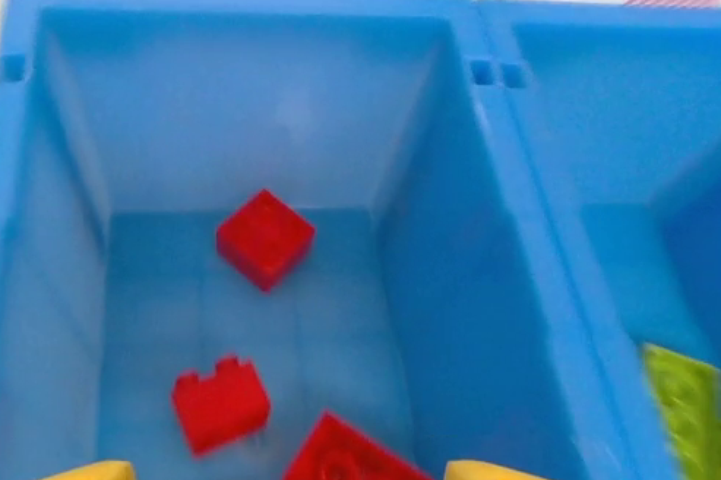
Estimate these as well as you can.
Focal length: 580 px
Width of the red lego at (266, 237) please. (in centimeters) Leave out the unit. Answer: 3.5
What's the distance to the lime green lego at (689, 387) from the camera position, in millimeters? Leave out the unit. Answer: 242
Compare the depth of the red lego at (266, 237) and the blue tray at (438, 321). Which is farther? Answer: red lego
